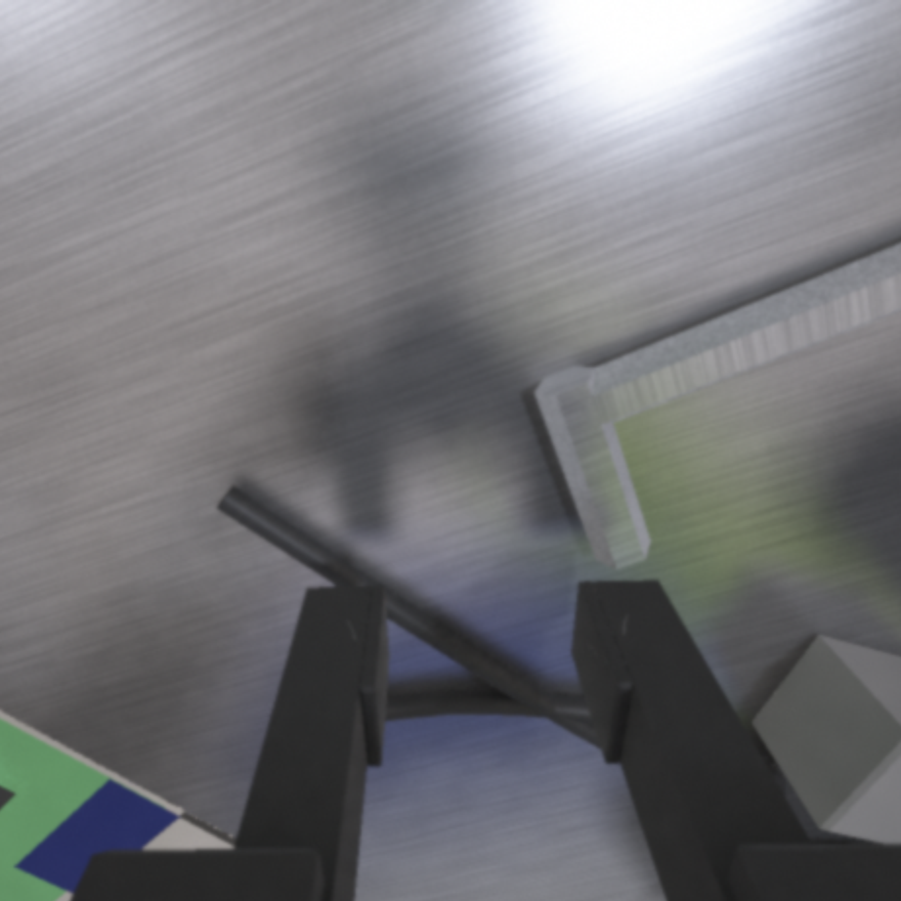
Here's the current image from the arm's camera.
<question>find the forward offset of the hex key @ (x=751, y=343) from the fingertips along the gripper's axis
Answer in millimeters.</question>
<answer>11 millimeters</answer>
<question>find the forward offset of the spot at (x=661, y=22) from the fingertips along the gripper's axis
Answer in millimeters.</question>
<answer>20 millimeters</answer>
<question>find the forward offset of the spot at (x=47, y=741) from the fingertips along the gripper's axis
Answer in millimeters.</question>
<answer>16 millimeters</answer>
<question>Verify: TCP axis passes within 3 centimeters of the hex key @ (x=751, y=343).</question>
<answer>No</answer>
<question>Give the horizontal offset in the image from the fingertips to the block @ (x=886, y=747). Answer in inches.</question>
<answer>Right: 2.7 inches</answer>
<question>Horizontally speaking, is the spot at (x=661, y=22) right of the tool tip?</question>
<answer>Yes</answer>
